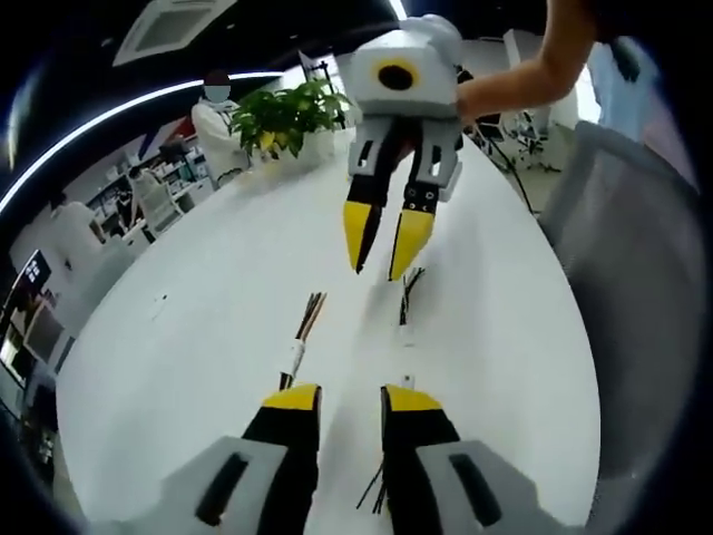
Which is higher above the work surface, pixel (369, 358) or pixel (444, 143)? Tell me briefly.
Pixel (444, 143) is higher.
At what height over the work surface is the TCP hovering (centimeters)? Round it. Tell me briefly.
I'd estimate 5 cm.
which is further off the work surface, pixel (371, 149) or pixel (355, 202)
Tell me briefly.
It's pixel (371, 149).
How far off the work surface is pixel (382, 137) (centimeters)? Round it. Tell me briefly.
It's 13 cm up.
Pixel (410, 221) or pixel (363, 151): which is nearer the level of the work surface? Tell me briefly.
It's pixel (410, 221).
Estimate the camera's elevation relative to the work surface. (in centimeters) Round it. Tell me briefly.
The camera is at 16 cm.
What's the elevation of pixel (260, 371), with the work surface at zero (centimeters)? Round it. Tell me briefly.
It's 0 cm up.
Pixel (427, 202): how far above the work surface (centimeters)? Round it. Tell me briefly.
It's 10 cm up.
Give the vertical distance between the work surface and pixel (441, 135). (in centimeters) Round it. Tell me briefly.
It's 13 cm up.
